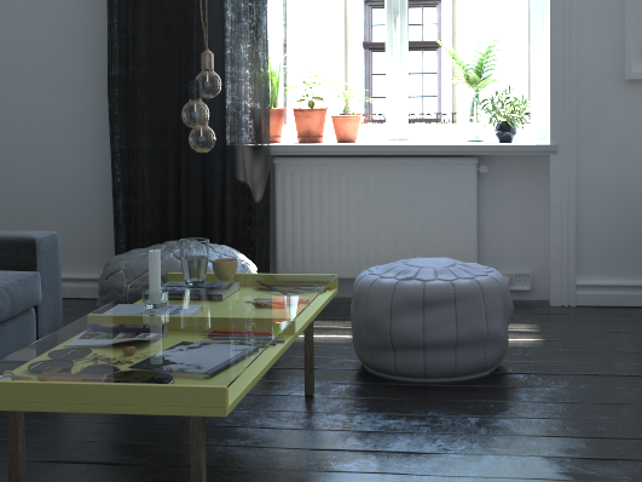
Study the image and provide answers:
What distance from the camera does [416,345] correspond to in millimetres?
3775

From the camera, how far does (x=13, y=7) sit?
5.37m

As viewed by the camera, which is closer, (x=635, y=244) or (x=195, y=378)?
(x=635, y=244)

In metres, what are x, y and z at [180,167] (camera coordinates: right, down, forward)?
(-0.67, -0.35, 5.16)

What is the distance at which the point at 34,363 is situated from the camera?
973 cm

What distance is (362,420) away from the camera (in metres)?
3.40

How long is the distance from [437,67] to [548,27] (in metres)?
0.68

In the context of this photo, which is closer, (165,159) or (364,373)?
(364,373)

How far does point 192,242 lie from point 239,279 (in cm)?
601

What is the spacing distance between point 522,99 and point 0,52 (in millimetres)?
2631

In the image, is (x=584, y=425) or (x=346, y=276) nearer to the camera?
(x=584, y=425)

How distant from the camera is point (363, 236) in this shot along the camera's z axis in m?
5.23

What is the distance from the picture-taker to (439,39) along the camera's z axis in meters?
5.48

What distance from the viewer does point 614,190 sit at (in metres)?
4.95

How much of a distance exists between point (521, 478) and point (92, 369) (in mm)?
7190

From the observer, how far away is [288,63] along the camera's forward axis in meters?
5.65

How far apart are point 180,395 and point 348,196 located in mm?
2942

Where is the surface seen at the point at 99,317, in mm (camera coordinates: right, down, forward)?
(-1947, 664, 9698)

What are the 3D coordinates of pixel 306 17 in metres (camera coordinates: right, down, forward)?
(-0.08, -1.18, 5.59)

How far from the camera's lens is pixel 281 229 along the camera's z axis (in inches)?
209

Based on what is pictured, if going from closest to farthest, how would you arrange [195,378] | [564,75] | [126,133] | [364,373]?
1. [364,373]
2. [564,75]
3. [126,133]
4. [195,378]

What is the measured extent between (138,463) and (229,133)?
92.3 inches

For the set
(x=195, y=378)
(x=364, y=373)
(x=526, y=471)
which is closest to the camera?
(x=526, y=471)
